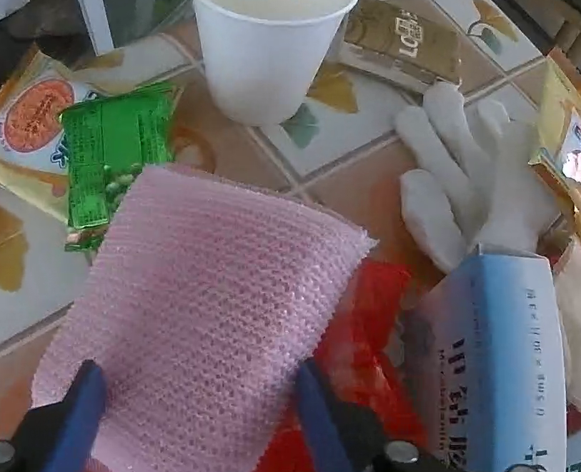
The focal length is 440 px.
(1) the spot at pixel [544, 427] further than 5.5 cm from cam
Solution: Yes.
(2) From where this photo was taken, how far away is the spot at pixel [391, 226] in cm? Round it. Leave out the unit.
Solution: 21
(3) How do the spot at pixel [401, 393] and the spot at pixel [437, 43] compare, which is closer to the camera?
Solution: spot at pixel [401, 393]
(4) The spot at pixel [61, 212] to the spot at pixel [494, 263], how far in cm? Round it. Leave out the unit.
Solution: 17
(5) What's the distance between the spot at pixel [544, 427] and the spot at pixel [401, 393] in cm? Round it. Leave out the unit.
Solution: 5
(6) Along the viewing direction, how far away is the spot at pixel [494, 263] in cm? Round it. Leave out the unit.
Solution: 13
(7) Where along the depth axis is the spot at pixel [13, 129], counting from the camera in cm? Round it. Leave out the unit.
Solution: 18
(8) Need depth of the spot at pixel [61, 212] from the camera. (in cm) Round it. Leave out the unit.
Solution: 17
